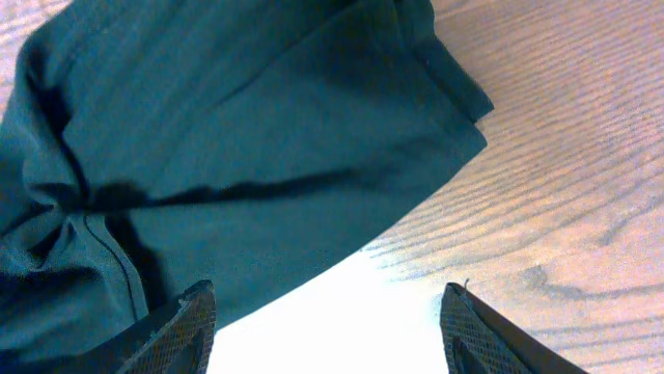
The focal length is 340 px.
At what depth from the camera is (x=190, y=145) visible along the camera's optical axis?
0.23 meters

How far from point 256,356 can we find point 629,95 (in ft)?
1.03

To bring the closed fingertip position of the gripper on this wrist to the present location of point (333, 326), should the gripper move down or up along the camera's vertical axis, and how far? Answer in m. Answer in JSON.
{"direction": "down", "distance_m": 0.068}

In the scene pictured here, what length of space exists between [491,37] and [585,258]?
16.5 centimetres

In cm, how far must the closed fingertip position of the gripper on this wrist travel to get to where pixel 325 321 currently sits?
16.3

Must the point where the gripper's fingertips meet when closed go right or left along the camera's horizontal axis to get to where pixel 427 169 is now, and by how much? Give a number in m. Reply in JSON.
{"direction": "right", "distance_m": 0.067}

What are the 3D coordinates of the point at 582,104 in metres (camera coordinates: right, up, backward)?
(0.169, 0.054, -0.222)

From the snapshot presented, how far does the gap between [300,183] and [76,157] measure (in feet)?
0.52

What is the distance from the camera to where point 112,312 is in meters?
0.24

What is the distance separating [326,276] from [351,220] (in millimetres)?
45

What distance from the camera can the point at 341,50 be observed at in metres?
0.22

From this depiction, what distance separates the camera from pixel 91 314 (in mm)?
244

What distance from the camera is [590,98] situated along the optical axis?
0.22 meters

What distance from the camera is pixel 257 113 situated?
0.748 feet

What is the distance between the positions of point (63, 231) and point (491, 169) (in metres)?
0.30

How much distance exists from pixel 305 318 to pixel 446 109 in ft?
0.58

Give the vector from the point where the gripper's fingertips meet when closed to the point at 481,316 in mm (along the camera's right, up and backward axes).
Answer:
(35, 6, 20)

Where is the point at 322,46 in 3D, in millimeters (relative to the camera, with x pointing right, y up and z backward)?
(-4, 92, -222)

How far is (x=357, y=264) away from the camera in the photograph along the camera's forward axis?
0.785ft

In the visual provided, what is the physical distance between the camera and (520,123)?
224 mm

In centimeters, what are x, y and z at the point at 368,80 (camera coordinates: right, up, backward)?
(2.6, 7.0, -22.3)

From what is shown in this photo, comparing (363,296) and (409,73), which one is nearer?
(409,73)

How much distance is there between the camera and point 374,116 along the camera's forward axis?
225 mm
